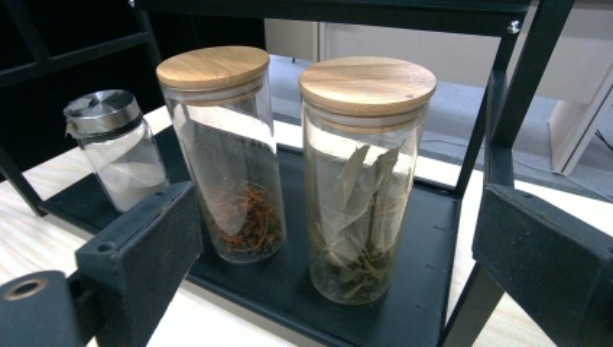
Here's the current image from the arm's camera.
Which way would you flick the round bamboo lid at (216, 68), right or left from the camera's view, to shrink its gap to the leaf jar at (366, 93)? Right
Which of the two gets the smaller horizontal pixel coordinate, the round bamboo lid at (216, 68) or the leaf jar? The round bamboo lid
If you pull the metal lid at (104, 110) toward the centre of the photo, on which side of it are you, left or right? Right
